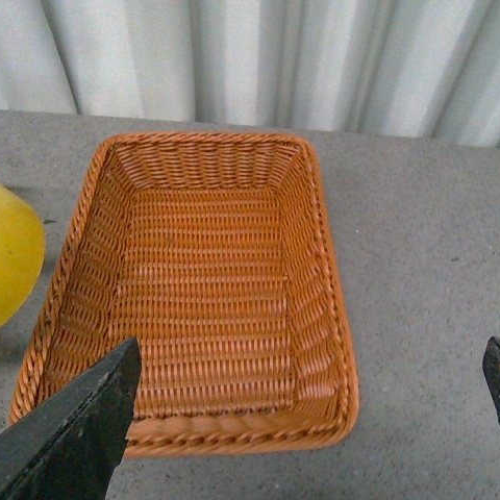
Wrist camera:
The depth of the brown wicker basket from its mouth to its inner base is 0.06 m.
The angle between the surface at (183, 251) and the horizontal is 2 deg.
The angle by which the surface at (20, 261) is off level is 74 deg.
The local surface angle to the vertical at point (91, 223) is 22 deg.
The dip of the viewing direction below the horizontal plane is 50 deg.
